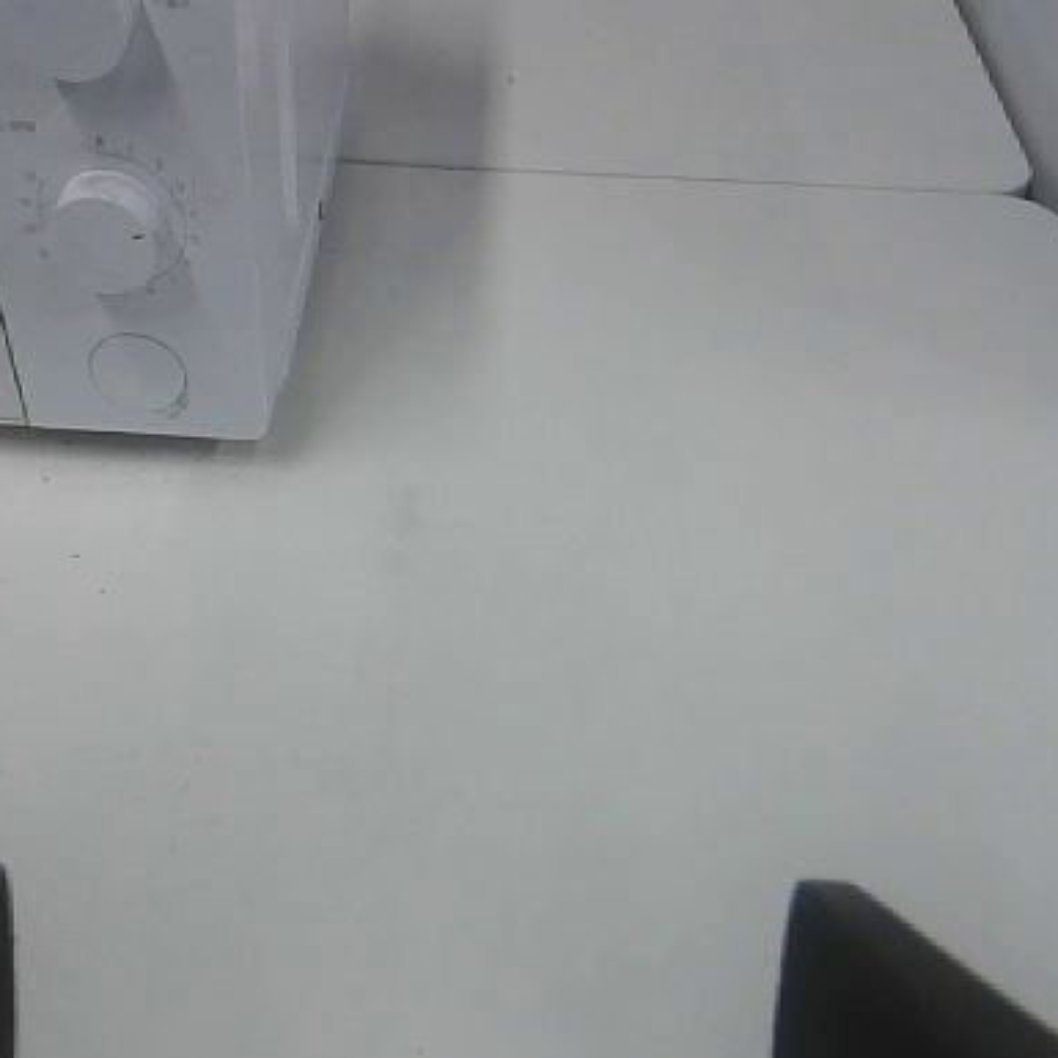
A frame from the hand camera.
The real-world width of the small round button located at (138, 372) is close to 3 centimeters.
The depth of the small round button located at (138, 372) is 49 centimeters.
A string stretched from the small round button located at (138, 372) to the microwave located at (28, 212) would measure 7 centimeters.
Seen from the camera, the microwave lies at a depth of 45 centimeters.
